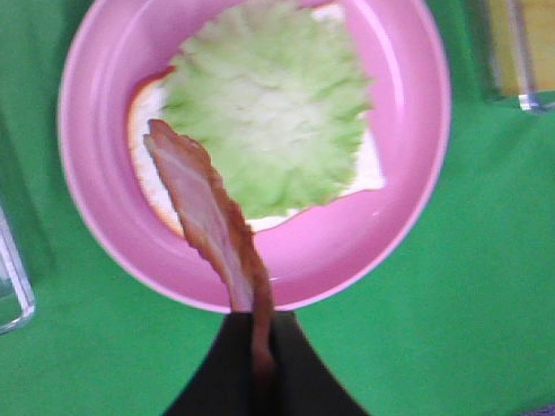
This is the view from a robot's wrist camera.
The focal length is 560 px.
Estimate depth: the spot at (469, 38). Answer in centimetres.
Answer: 34.9 cm
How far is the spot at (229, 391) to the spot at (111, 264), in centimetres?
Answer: 24.4 cm
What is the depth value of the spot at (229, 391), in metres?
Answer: 0.085 m
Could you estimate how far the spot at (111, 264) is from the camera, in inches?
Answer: 12.3 in
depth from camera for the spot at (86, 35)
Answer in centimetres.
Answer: 26.5 cm
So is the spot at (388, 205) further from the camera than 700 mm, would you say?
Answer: no
